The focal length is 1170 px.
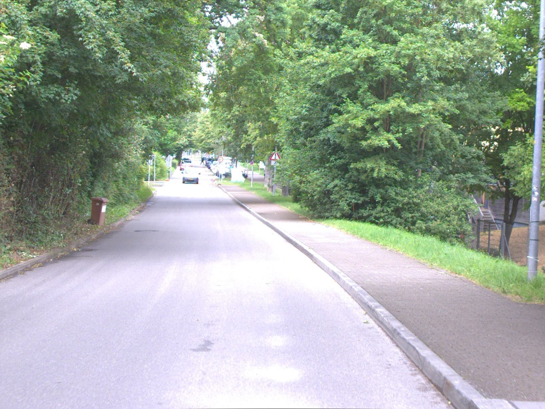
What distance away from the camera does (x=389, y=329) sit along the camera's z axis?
12892 millimetres

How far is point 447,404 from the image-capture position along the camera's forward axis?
8.58 metres

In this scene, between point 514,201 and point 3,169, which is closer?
point 3,169

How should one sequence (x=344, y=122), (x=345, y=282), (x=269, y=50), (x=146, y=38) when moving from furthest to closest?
1. (x=269, y=50)
2. (x=344, y=122)
3. (x=146, y=38)
4. (x=345, y=282)

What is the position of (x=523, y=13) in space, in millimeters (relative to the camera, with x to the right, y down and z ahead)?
(11596, -8767, 53972)

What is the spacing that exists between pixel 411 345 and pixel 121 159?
28.9 m

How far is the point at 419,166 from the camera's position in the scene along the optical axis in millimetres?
44390

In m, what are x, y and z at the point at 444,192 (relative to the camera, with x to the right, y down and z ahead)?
(6.66, -0.46, 45.13)

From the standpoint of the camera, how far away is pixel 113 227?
3904 cm

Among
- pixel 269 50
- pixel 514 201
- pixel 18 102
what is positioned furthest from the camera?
pixel 269 50

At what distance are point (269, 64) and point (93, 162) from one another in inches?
1293

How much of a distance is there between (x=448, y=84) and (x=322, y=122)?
17.4ft

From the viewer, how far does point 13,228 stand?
23.7 m

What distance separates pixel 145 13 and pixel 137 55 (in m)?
0.95

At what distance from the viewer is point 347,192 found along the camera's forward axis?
44748 mm

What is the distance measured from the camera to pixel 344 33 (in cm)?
4397

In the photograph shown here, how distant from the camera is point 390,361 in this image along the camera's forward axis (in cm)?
1073

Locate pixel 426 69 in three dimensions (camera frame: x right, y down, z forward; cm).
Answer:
(560, -488, 4245)

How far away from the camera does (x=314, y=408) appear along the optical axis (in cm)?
844

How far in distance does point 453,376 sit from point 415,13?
34.9m

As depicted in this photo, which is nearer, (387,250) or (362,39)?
(387,250)

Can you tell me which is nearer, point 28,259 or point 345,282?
point 345,282

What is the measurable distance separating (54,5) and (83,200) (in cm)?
974
